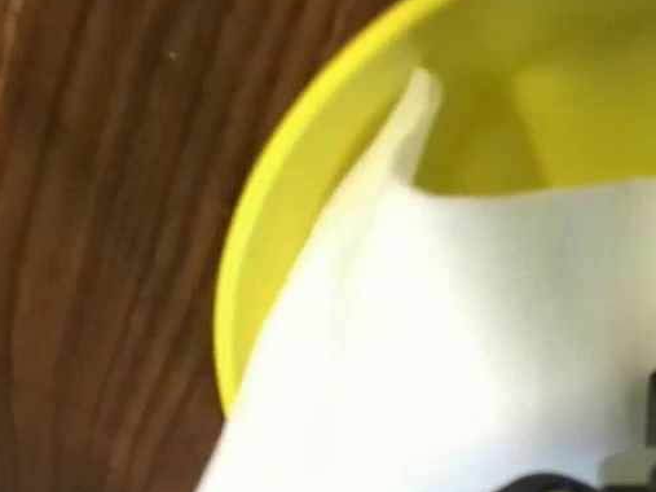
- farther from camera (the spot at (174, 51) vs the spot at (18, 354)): the spot at (18, 354)
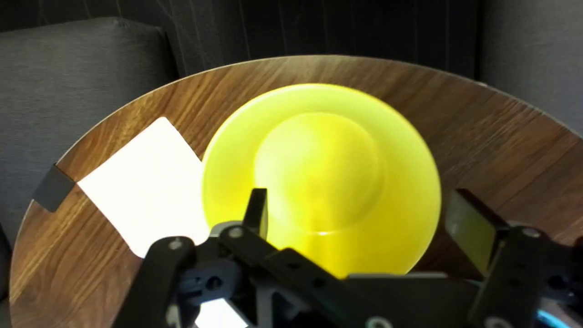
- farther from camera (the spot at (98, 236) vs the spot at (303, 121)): the spot at (98, 236)
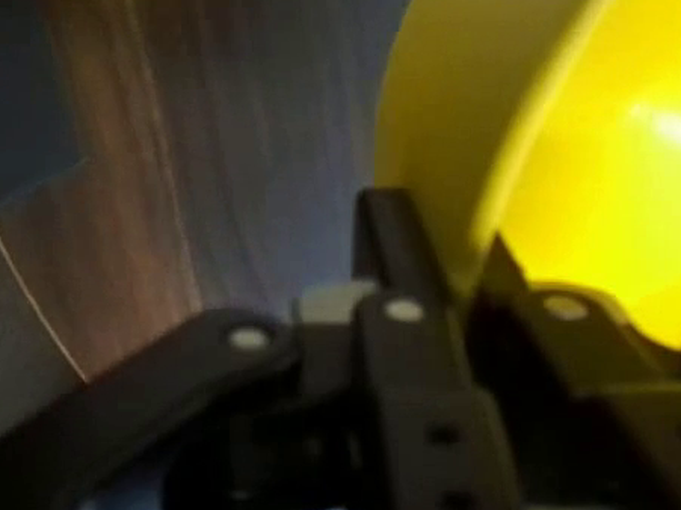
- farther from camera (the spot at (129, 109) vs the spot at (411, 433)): the spot at (129, 109)
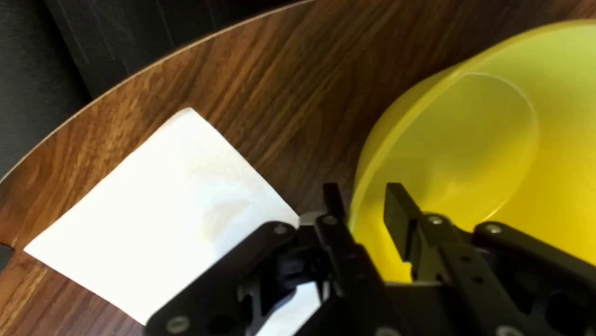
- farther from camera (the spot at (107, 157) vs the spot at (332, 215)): the spot at (107, 157)
